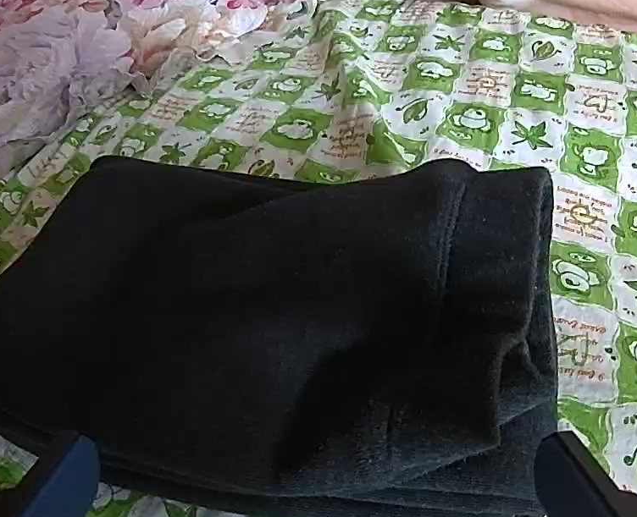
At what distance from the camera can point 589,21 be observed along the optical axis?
0.352 meters

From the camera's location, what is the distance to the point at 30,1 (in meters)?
0.411

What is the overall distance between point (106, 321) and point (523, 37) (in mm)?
355

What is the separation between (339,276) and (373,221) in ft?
0.075

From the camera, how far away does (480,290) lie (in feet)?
0.516

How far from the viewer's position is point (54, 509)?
0.268 ft

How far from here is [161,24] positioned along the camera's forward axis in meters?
0.443

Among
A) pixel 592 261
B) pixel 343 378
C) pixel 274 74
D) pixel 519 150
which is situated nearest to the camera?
pixel 343 378

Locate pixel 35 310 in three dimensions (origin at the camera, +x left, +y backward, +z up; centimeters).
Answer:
(11.8, -19.3, -2.0)

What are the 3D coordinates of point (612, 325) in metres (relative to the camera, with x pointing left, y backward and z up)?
(-0.133, -0.208, -0.029)

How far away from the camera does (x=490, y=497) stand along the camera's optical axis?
0.468ft

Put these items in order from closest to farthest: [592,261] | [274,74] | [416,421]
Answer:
[416,421]
[592,261]
[274,74]

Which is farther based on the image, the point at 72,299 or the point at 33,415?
the point at 72,299

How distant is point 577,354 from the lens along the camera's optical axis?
20.0 centimetres

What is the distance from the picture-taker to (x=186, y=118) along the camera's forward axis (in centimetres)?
38.2

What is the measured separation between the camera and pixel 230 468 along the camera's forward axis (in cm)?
14.8

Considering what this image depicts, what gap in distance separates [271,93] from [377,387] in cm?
29.5

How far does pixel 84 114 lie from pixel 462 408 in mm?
405

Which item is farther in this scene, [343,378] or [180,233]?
[180,233]

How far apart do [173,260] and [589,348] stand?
0.179m

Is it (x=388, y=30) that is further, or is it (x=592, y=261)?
(x=388, y=30)

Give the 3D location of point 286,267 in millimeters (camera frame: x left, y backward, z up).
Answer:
(11, -184, -3)

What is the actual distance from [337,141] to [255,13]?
24.1 centimetres
